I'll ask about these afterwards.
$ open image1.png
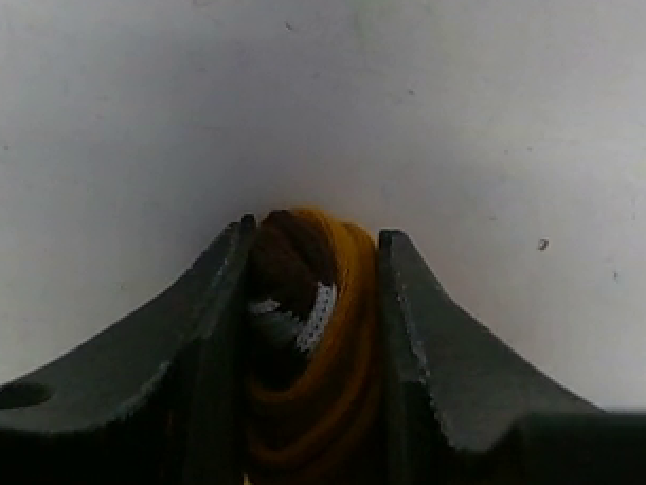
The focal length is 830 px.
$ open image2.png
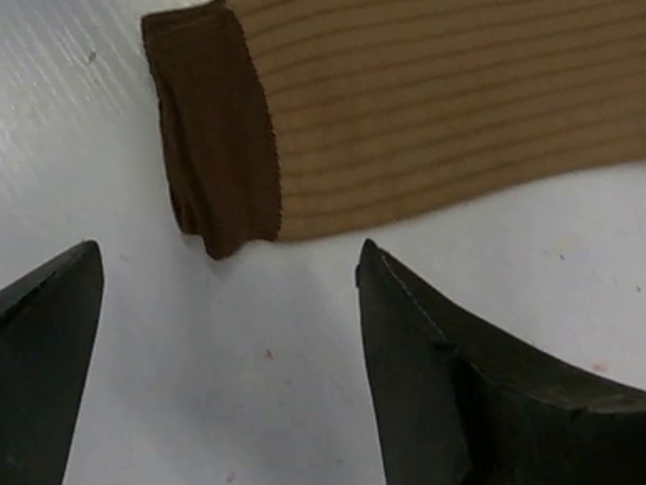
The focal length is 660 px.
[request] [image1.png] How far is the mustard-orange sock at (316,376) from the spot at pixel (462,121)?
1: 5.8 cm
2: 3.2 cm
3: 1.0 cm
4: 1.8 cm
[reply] 1
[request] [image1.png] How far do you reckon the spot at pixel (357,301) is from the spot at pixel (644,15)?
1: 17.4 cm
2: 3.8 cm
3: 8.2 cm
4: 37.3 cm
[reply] 3
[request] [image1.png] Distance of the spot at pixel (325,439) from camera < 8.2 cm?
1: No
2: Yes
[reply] 1
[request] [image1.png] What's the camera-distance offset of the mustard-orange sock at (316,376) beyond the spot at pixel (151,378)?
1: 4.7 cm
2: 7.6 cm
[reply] 1
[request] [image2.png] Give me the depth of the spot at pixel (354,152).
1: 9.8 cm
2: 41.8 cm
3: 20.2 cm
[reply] 3
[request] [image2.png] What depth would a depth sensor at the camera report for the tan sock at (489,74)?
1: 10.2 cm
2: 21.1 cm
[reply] 2
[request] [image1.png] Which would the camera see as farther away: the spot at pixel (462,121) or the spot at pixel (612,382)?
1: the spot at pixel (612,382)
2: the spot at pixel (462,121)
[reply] 1
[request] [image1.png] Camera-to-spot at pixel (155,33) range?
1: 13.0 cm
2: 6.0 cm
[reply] 1
